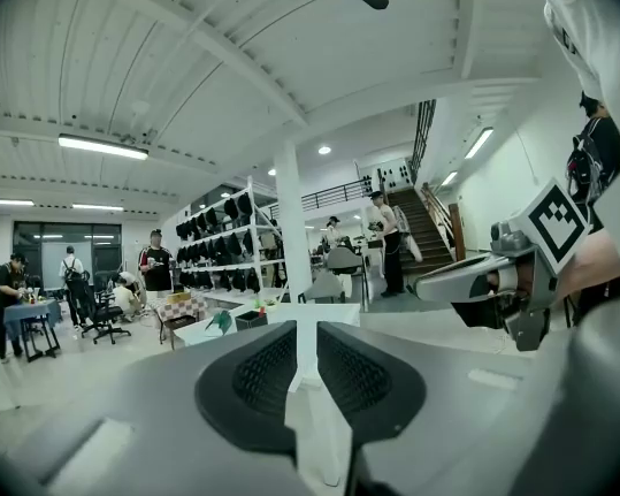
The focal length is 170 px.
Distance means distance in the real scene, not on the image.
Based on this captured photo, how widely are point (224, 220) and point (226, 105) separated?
1.412m

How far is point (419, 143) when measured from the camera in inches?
163.07

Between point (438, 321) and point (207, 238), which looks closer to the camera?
point (438, 321)

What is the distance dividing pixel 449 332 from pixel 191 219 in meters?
3.459

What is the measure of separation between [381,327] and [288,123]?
108.53 inches

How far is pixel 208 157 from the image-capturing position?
2.417 metres

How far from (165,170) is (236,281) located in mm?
2543

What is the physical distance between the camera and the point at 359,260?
212.1 centimetres

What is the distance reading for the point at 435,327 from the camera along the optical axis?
142.9cm

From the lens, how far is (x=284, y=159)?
2.083m

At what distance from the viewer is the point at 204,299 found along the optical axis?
205.2cm

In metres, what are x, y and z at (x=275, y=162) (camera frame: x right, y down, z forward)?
(-0.460, -1.138, 2.147)

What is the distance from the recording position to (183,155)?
216.0 cm

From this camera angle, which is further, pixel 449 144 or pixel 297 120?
pixel 449 144

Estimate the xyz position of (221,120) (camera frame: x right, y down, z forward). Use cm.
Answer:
(-110.8, -159.2, 171.9)

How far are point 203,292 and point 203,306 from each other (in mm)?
341

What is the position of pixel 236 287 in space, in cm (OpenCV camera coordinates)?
(-80.3, 43.4, 180.0)

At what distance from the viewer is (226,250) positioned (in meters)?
1.955

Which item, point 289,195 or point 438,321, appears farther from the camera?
point 289,195

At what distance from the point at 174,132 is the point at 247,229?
1724mm

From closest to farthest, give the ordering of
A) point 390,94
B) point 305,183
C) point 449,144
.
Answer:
1. point 390,94
2. point 449,144
3. point 305,183

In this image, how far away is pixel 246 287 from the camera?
180.5 centimetres

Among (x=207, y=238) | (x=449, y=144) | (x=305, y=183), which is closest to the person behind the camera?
(x=207, y=238)
